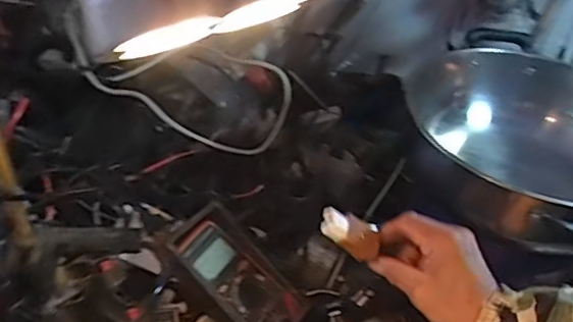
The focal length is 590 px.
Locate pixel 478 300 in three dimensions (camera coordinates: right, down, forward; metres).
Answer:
(0.159, 0.115, 0.488)

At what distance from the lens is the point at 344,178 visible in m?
0.951

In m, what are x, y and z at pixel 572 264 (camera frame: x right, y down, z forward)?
(0.426, 0.154, 0.878)

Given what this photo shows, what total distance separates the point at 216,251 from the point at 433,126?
1.179ft

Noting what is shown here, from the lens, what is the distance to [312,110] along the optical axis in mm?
1043

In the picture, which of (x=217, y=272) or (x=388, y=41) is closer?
(x=217, y=272)

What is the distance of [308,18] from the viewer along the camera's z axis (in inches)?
43.07

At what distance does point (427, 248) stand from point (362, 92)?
0.631m

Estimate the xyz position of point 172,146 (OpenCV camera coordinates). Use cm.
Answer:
(-18.8, -2.4, 97.4)

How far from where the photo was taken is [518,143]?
930mm

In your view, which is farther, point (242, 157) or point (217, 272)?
point (242, 157)

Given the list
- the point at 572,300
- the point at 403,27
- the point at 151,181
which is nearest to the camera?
the point at 572,300

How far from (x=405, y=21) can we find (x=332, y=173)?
0.379 metres

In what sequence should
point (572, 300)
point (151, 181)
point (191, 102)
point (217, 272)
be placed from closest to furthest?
point (572, 300) → point (217, 272) → point (151, 181) → point (191, 102)

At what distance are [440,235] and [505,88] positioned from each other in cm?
50.6

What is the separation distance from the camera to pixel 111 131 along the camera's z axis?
0.963m

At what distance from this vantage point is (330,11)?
3.633 ft

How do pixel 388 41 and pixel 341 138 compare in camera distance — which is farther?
pixel 388 41

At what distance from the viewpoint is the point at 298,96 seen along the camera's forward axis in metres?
1.023

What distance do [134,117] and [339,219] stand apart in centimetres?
52.9

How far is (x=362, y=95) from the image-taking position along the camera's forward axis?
1.113 m

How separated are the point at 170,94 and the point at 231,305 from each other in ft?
1.360

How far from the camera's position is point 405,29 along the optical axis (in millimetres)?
1140
